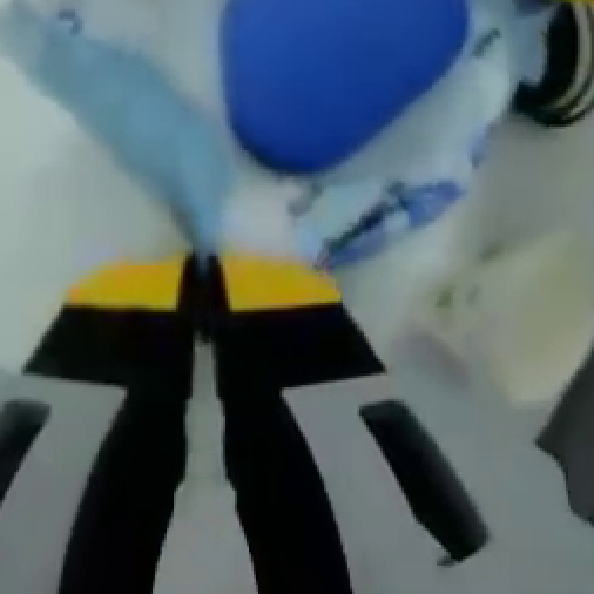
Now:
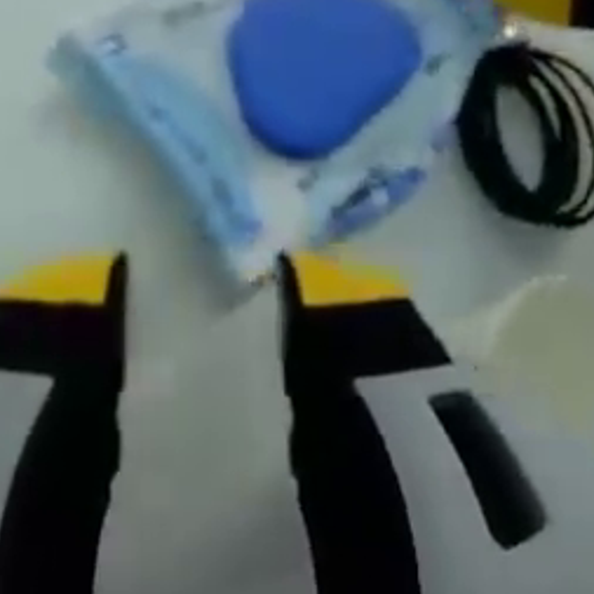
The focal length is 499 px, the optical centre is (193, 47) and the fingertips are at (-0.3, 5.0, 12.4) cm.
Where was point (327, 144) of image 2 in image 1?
[335, 153]
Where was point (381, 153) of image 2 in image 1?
[404, 165]
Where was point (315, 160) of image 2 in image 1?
[317, 174]
